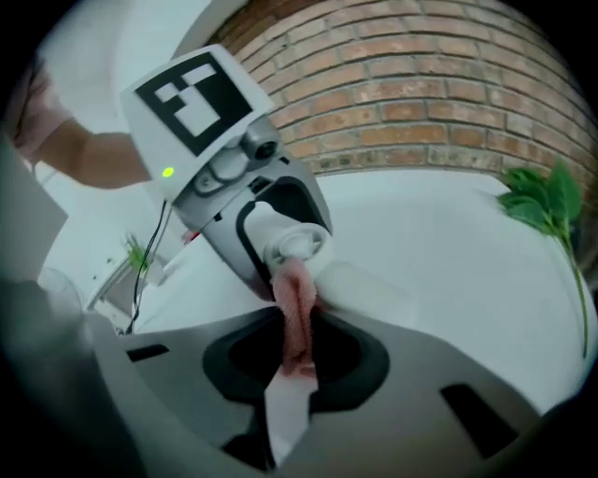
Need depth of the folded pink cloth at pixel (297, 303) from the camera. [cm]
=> 9.7 cm
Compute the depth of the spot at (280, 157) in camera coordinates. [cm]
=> 11.9 cm
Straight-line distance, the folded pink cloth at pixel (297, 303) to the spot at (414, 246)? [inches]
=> 5.5 in
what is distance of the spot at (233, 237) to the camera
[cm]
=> 10.2 cm
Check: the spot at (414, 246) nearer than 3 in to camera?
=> nope
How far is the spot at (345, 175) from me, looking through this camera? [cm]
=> 39.4 cm
